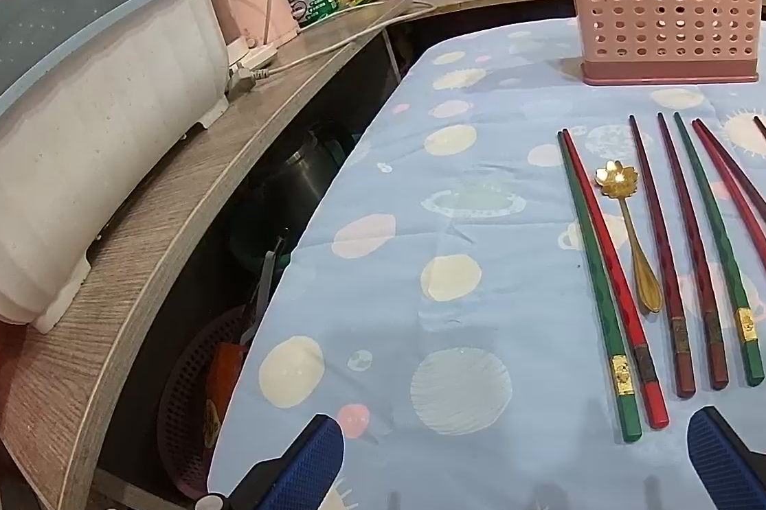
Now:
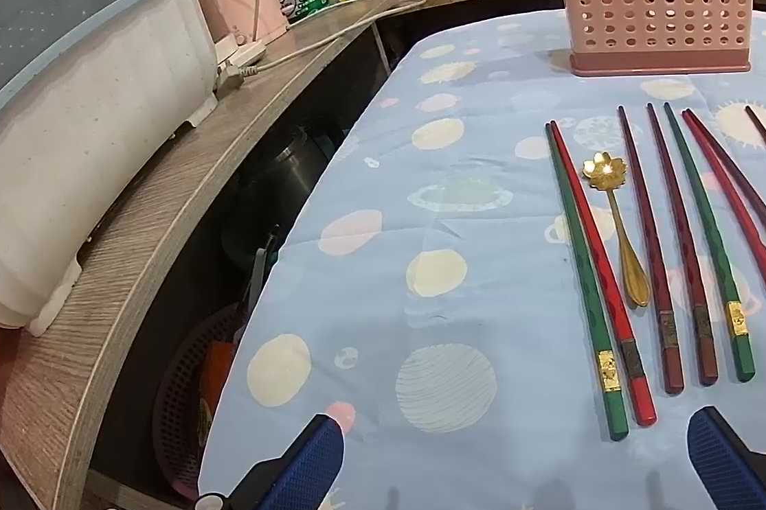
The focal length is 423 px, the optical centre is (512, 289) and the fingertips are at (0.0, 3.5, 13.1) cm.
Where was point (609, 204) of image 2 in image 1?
[621, 211]
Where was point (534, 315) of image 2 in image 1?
[547, 319]
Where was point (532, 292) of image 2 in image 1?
[545, 297]
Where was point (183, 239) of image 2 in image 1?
[196, 239]
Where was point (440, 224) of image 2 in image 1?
[453, 230]
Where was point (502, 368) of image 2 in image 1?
[515, 371]
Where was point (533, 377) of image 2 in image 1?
[547, 380]
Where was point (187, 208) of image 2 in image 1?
[200, 208]
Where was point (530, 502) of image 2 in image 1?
[542, 504]
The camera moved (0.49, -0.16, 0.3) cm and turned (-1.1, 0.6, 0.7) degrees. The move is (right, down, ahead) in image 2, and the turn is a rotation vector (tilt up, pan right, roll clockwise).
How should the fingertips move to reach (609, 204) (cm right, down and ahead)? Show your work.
Match in image 1: (621, 211)
Lens distortion: small
Corrected for the turn = (621, 211) rotated by (1.1, -0.6, -0.7) degrees = (616, 201)
Disparity in x = 616 - 609 = 7 px, too small to triangulate
Estimated depth ~ 24.5 cm
Right of the camera ~ 5.8 cm
Down from the camera ~ -5.1 cm
Offset = (right, down, depth) - fingertips = (5.8, -5.1, 24.5) - (0.0, 3.5, 13.1) = (5.8, -8.6, 11.4) cm
Is that point where the fingertips would close? no
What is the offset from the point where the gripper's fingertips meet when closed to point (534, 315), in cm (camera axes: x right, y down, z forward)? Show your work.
Match in image 1: (547, 319)
Lens distortion: small
Corrected for the turn = (547, 319) rotated by (1.1, -0.6, -0.7) degrees = (543, 310)
Disparity in x = 543 - 534 = 9 px, too small to triangulate
Estimated depth ~ 20.6 cm
Right of the camera = (x - centre x) * depth / focal length = (534 - 512) * 20.6 / 423 = 1.1 cm
Down from the camera = (y - centre y) * depth / focal length = (315 - 289) * 20.6 / 423 = 1.3 cm
Offset = (right, down, depth) - fingertips = (1.1, 1.3, 20.6) - (0.0, 3.5, 13.1) = (1.1, -2.2, 7.5) cm
Is that point where the fingertips would close? no
